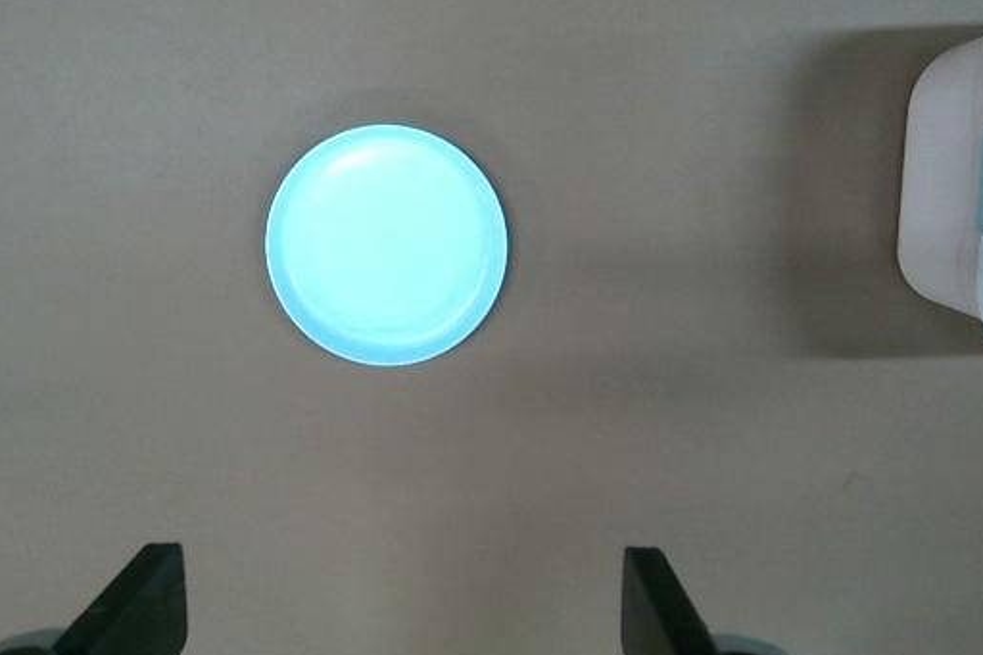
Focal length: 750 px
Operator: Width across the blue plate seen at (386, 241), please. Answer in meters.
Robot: 0.185 m
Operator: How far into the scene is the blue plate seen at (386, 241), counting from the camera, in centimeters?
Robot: 58.8 cm
